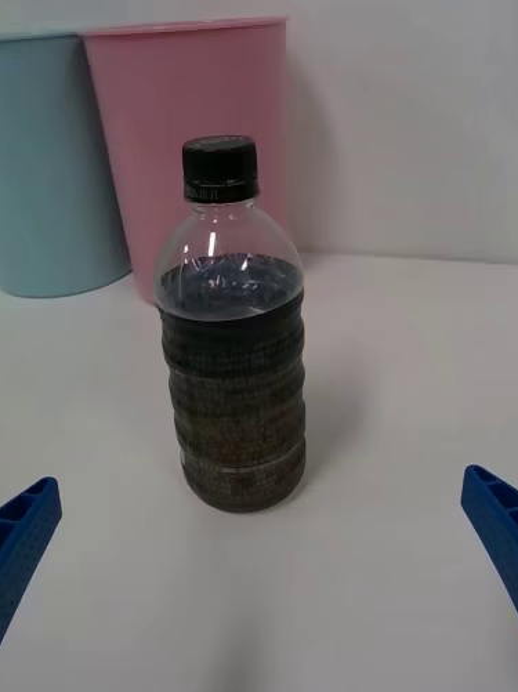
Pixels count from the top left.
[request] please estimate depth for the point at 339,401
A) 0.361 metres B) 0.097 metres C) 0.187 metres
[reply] A)
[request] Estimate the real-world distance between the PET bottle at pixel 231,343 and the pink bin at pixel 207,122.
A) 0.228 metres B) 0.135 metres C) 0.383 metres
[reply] A)
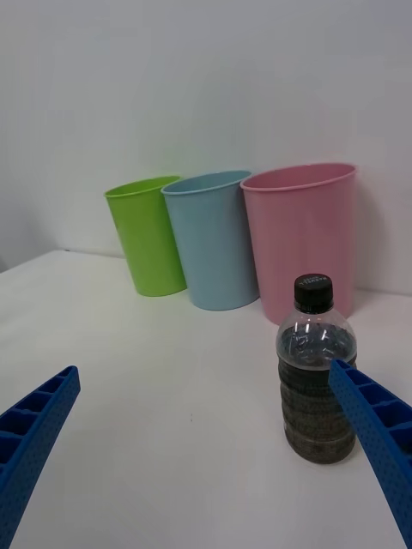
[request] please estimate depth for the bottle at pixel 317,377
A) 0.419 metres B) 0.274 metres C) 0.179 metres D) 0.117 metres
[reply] B)
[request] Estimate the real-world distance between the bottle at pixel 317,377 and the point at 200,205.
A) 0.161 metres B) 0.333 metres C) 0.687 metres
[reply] B)
